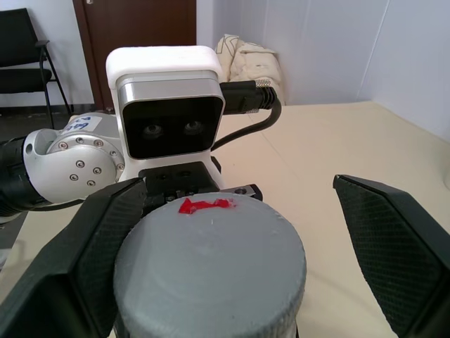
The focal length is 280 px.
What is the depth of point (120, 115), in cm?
11.1
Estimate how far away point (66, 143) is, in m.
0.19
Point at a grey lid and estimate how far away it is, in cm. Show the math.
Position in the image: (214, 271)
Edges: (116, 265), (305, 265)
Span in pixels = 305 − 116 = 189 px
True span ≈ 4.7 cm
Distance from the camera = focal length × true span / span in pixels = 280 × 4.7 / 189 = 7.0 cm
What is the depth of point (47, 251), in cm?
5.9
